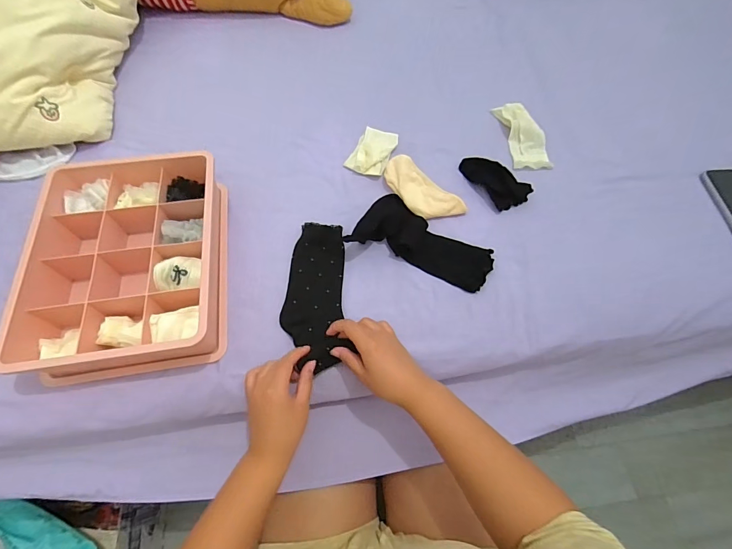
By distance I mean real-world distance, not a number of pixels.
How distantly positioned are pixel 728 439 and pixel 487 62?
41.67 inches

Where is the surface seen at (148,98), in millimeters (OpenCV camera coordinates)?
(-420, -342, 712)

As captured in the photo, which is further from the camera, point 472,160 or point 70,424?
point 472,160

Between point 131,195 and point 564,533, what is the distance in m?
0.653

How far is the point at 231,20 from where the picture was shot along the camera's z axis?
2.682 ft

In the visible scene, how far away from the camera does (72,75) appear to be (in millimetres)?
630

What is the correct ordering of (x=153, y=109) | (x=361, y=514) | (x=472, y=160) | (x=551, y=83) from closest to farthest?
(x=361, y=514) < (x=472, y=160) < (x=153, y=109) < (x=551, y=83)

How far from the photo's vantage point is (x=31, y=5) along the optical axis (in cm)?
58.5

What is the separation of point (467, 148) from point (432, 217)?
16.2 centimetres

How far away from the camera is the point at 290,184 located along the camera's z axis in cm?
62.3

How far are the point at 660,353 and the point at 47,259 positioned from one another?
87.7 centimetres

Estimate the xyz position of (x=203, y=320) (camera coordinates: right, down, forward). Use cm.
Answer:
(-18.9, 5.3, 42.6)

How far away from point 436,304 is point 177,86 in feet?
2.151

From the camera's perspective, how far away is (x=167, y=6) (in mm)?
800

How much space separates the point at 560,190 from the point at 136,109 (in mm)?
788

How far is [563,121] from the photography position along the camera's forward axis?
72.3cm

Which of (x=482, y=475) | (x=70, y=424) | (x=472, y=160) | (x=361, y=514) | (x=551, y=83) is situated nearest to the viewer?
(x=482, y=475)

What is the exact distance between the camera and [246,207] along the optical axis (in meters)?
0.590

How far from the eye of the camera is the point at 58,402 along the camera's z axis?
17.97 inches

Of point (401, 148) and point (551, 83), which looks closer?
point (401, 148)

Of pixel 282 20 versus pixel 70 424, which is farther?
pixel 282 20

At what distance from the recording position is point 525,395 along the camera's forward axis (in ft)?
1.856

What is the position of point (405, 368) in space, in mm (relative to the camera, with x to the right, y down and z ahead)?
(47, 110, 433)
